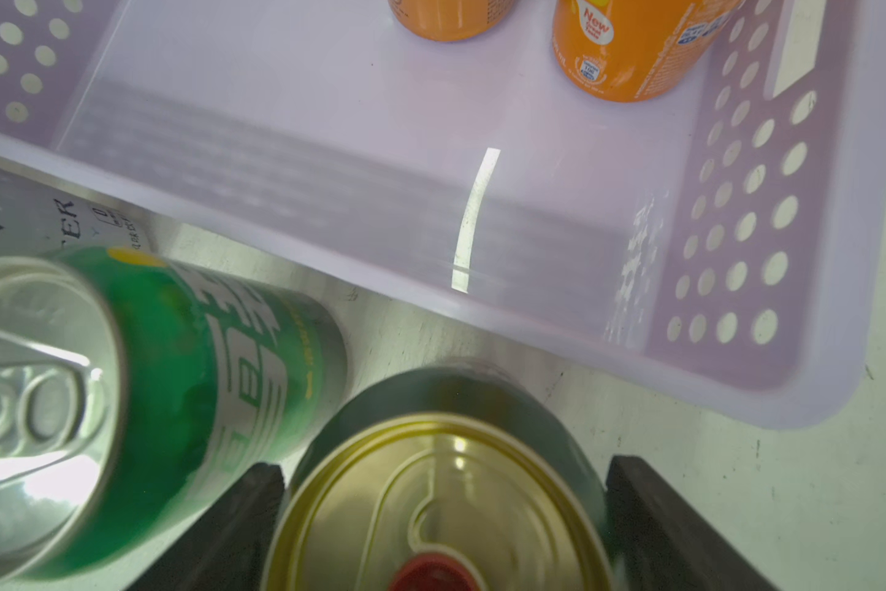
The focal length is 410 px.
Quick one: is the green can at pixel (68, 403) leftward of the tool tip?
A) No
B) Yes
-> B
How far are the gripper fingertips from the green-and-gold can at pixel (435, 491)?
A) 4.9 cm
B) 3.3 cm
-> B
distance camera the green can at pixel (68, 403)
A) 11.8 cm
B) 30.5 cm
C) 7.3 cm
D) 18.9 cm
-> C
